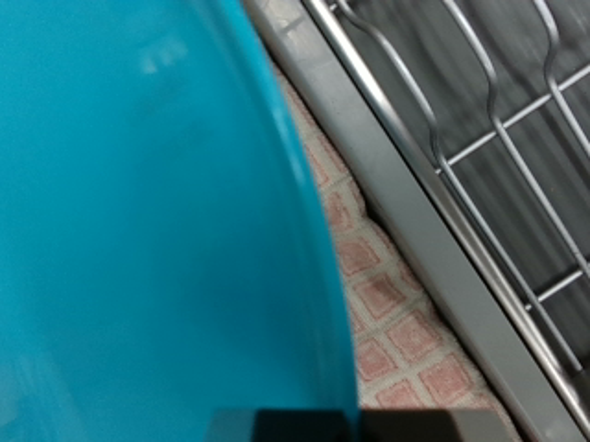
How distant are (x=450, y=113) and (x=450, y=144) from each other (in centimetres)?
1.6

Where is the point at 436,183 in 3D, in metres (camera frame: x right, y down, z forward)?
(0.047, -0.013, 0.203)

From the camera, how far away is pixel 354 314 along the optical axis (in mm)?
231

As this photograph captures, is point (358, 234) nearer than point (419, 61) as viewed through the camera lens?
Yes

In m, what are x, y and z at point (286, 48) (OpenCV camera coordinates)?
(-0.006, -0.060, 0.199)

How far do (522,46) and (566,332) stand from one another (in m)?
0.149

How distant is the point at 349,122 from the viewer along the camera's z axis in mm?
200

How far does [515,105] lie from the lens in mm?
286

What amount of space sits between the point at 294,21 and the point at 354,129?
0.140 feet

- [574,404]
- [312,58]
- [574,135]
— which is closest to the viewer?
[312,58]

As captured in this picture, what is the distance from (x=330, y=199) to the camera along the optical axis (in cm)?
22.2

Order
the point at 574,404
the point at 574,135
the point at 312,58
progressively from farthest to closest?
the point at 574,135, the point at 574,404, the point at 312,58

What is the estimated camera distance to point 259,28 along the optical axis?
0.204m

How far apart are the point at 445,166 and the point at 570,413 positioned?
0.388ft

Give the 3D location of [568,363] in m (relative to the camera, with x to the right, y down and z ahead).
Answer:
(0.137, 0.075, 0.294)

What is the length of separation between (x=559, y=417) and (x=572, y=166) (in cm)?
13.2

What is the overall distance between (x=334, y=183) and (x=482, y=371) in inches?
3.94

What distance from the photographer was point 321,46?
0.641 feet

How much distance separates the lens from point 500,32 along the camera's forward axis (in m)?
0.281

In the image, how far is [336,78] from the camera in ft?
0.647

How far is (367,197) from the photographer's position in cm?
22.5

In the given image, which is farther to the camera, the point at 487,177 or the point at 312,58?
the point at 487,177

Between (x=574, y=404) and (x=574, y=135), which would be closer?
(x=574, y=404)
